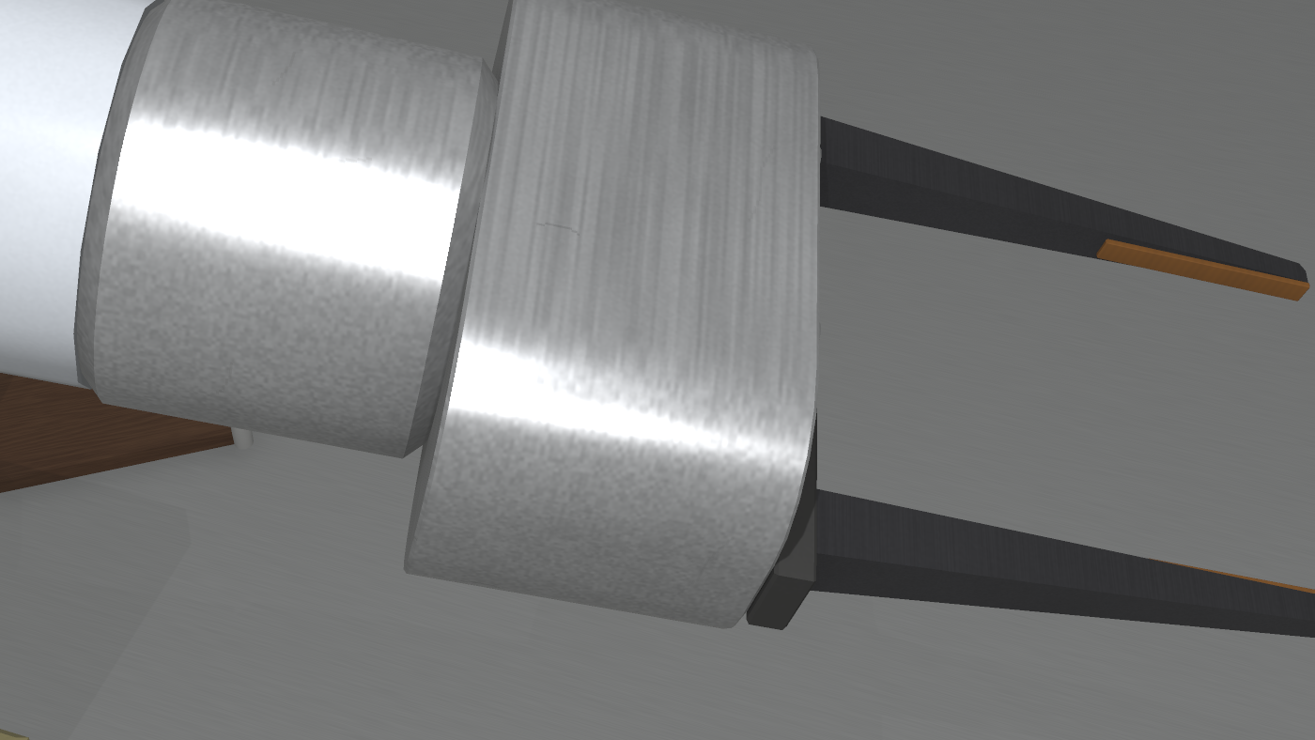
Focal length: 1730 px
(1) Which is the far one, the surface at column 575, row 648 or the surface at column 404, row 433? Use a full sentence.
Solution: Of the surface at column 575, row 648 and the surface at column 404, row 433, the one with the larger depth is the surface at column 575, row 648.
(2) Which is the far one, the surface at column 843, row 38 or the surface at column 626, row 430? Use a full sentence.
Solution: Of the surface at column 843, row 38 and the surface at column 626, row 430, the one with the larger depth is the surface at column 843, row 38.
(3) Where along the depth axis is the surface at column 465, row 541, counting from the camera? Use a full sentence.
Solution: From where the picture was taken, the surface at column 465, row 541 is about 0.234 m away.
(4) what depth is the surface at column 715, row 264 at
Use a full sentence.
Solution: The surface at column 715, row 264 appears at a camera distance of 0.238 m.
